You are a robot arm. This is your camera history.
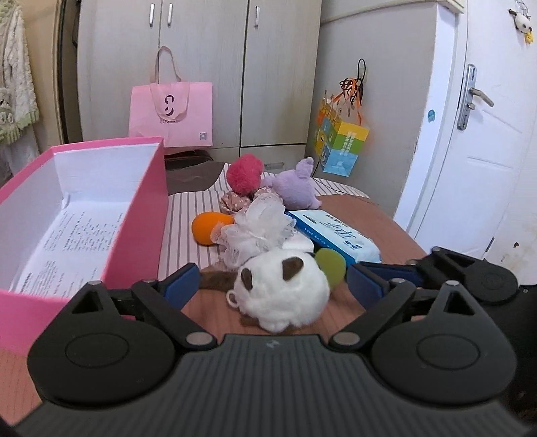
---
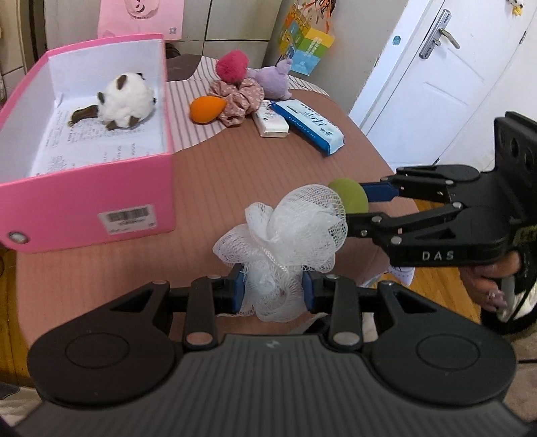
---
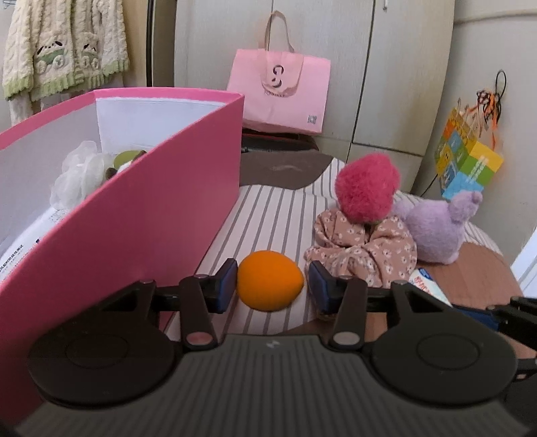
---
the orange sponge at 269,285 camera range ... 136 mm
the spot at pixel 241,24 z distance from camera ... 690 mm
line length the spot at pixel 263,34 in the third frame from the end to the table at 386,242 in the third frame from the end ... 959 mm
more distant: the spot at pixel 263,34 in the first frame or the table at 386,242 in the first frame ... the spot at pixel 263,34 in the first frame
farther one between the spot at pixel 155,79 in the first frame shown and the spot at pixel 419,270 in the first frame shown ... the spot at pixel 155,79 in the first frame shown
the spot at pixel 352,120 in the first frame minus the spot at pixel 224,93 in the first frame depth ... -163 mm
